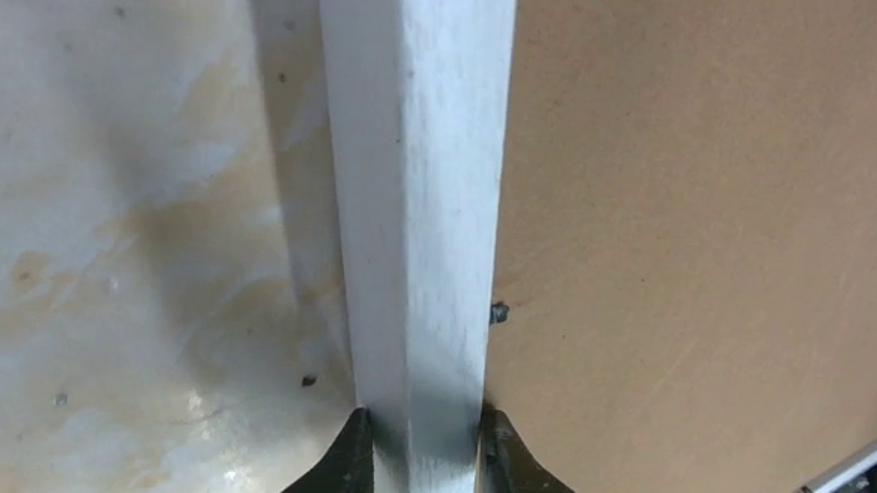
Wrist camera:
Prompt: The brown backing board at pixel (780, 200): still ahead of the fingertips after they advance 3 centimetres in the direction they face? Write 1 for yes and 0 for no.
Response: 1

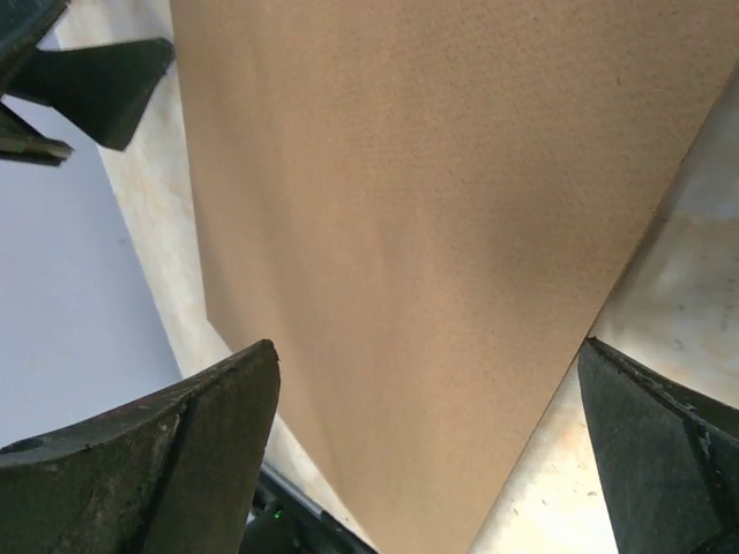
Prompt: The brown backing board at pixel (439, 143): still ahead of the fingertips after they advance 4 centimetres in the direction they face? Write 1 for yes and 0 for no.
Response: 1

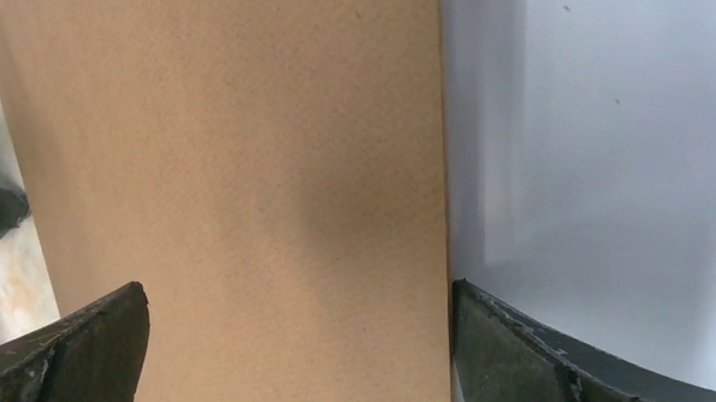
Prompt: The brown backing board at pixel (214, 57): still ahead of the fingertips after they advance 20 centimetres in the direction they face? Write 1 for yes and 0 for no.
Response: 0

